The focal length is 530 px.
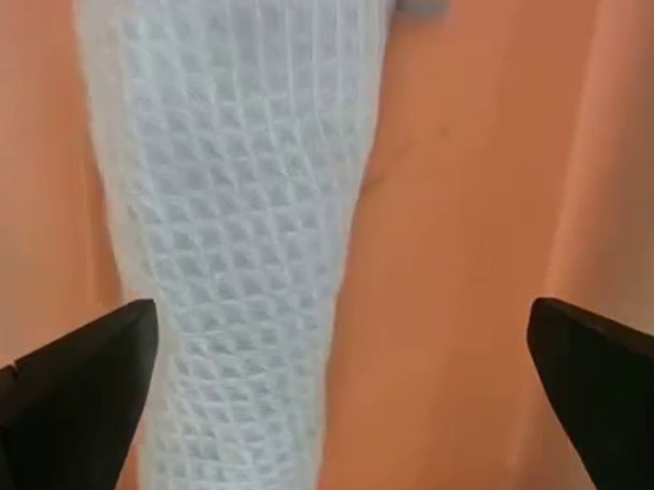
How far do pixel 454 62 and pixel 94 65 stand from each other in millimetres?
112

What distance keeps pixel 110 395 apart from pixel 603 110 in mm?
177

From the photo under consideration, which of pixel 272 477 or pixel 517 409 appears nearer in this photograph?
pixel 272 477

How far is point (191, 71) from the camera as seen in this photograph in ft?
0.396

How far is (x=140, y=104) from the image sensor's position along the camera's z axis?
4.82 inches

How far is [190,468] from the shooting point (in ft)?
0.539

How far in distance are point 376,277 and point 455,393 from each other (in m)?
0.059

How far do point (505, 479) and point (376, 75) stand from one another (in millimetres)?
174

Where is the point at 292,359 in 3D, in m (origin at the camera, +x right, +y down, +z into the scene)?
(-0.011, 0.034, 0.156)

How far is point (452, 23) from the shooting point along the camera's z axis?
0.172 m

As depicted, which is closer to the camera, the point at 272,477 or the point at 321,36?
the point at 321,36

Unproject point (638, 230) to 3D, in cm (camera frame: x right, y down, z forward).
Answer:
(10.4, -0.5, 18.4)

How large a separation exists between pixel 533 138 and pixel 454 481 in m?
0.140

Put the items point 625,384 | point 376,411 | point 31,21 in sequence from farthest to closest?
point 376,411, point 31,21, point 625,384

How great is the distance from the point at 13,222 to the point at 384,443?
0.164 meters

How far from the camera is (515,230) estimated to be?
194 millimetres

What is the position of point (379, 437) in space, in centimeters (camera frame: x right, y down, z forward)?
(2.1, 7.7, 21.3)

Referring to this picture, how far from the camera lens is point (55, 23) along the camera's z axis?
0.161m

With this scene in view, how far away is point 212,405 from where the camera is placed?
15.5 centimetres

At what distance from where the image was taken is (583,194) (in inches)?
7.51

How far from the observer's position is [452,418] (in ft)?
0.697

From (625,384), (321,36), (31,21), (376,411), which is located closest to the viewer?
(625,384)
